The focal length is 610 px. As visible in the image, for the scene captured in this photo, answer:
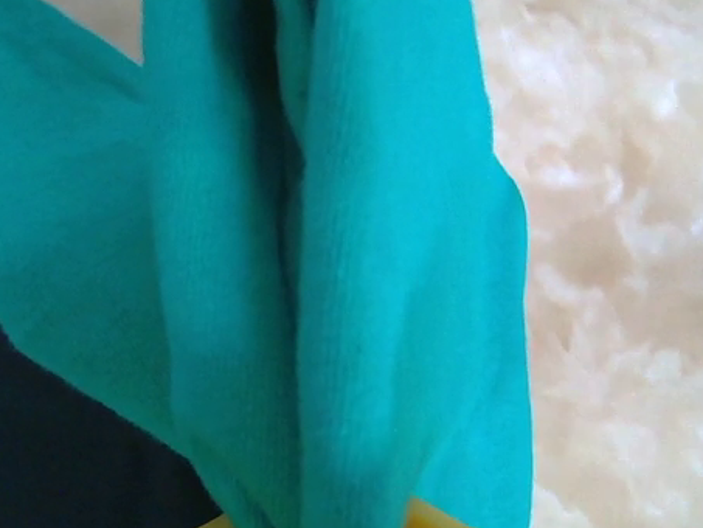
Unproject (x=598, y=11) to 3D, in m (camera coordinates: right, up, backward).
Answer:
(0.133, 0.135, -0.341)

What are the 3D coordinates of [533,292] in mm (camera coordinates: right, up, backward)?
(83, -13, -282)

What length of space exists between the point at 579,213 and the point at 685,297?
0.06 meters

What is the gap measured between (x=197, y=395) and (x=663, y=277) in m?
0.28

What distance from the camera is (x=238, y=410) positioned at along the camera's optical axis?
6.4 cm

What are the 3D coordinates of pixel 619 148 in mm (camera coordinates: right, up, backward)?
(135, 58, -314)

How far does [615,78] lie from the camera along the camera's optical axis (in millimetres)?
328

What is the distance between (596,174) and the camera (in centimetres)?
30.7

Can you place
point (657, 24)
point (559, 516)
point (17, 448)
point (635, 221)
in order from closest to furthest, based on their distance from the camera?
point (17, 448), point (559, 516), point (635, 221), point (657, 24)

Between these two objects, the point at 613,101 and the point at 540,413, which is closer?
the point at 540,413

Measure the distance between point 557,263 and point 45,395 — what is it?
0.731ft

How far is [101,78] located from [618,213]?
0.24 meters

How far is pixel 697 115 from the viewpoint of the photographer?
328 mm

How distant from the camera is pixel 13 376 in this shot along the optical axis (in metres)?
0.20

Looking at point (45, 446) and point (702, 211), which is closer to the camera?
point (45, 446)

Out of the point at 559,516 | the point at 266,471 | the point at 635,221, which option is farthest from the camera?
the point at 635,221

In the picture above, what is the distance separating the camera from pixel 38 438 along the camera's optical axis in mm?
194

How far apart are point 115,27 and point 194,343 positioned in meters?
0.28

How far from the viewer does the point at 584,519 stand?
251mm

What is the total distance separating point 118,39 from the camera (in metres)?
0.29

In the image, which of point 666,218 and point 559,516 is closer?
point 559,516

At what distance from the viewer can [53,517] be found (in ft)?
0.61

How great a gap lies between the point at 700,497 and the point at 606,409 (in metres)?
0.06
